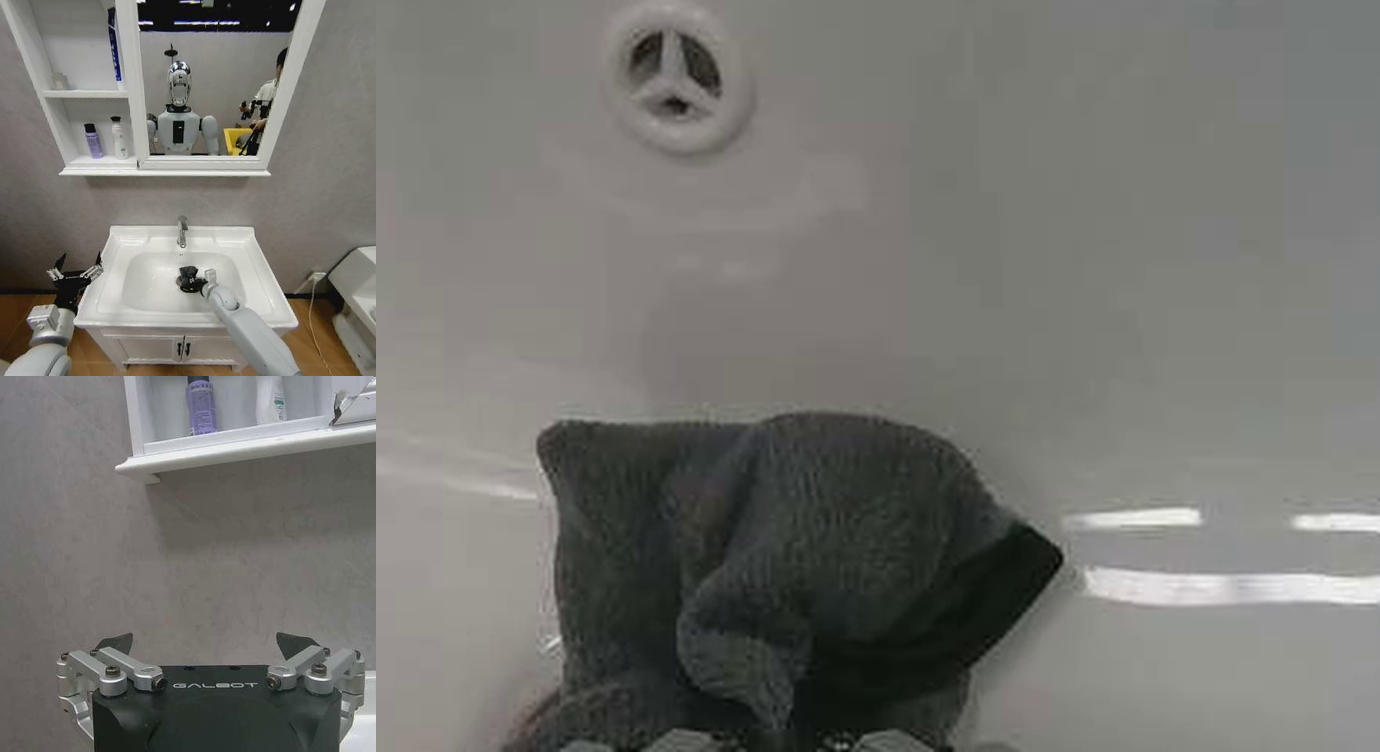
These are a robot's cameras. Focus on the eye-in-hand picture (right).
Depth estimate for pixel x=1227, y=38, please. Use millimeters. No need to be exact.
about 188 mm
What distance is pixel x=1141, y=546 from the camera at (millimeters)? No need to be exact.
about 229 mm
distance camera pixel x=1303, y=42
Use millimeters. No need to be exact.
about 186 mm
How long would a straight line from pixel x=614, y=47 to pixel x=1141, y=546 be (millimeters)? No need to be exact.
about 138 mm
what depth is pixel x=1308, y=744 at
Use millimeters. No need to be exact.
about 211 mm
